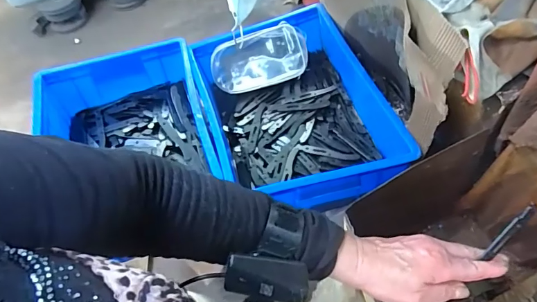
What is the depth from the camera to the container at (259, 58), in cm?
82.3
